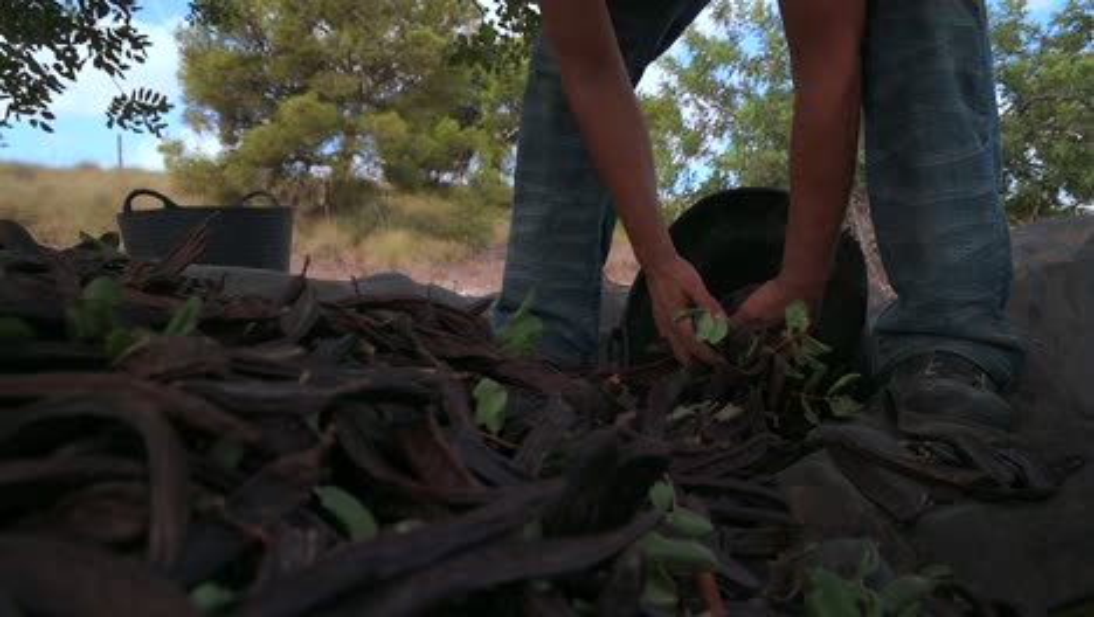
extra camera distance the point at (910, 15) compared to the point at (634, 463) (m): 1.04
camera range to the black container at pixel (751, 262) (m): 2.43
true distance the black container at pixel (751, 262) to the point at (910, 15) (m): 0.48
